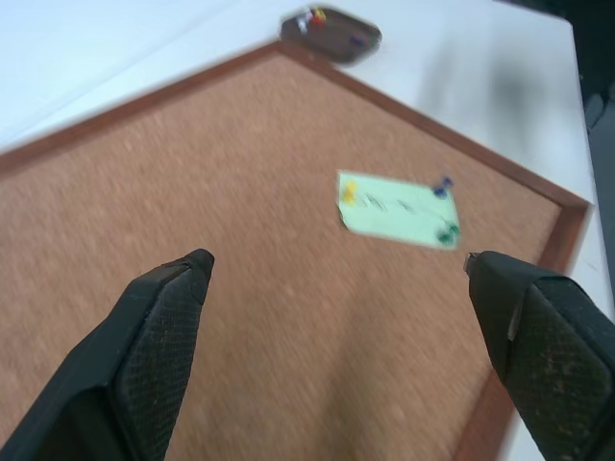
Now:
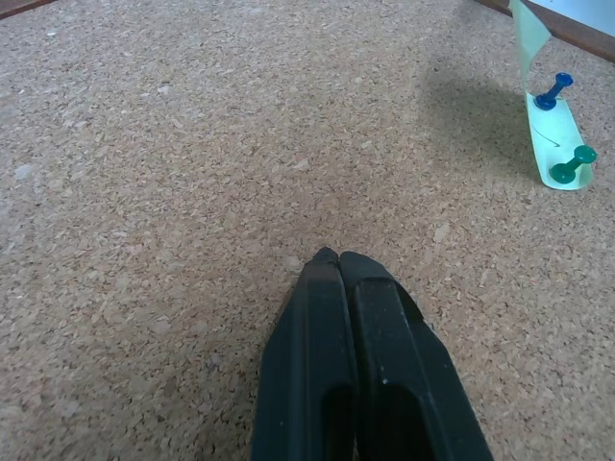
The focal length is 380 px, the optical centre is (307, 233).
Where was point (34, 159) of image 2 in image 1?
[132, 233]
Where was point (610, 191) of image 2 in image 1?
[474, 250]
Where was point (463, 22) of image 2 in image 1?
[393, 137]
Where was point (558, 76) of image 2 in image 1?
[445, 180]
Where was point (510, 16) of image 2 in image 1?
[424, 132]
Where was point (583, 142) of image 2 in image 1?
[462, 219]
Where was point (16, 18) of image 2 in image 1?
[104, 137]
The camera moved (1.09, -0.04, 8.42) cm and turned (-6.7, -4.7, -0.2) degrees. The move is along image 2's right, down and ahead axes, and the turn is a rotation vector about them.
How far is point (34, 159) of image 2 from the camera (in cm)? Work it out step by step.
Match in image 1: (132, 233)
Lens distortion: small
Corrected for the turn = (132, 233) rotated by (6.7, 4.7, 0.2) degrees = (168, 189)
Parallax in x = 168 - 34 = 134 px
Pixels from centre = 168 - 307 = -139 px
Depth = (focal length · move right - pixels from centre · move ahead) / parallax = (380 · 1.09 - (-139) · 8.42) / 134 = (414.2 - (-1170.38)) / 134 = 1584.58 / 134 = 11.8 cm
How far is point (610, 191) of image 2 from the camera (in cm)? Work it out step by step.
Match in image 1: (474, 250)
Lens distortion: too large to triangulate
Depth by eye ≈ 13.2 cm
